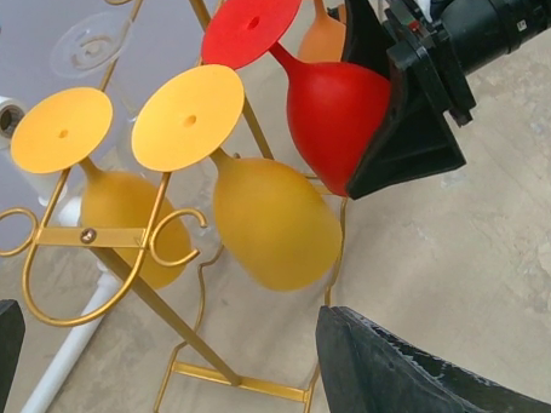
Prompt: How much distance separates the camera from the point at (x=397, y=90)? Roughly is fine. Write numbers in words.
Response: Thirty-three centimetres

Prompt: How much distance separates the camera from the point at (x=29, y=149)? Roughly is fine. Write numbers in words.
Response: Thirty-three centimetres

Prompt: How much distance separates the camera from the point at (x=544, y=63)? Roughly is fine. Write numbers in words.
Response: Seventy centimetres

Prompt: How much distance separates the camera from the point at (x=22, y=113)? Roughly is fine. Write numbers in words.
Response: Forty-two centimetres

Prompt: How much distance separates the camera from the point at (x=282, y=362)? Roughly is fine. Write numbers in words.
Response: Fifty-six centimetres

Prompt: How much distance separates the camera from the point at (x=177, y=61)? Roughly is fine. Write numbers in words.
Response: Eighty-four centimetres

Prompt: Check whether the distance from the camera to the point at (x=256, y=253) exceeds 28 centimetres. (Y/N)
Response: Y

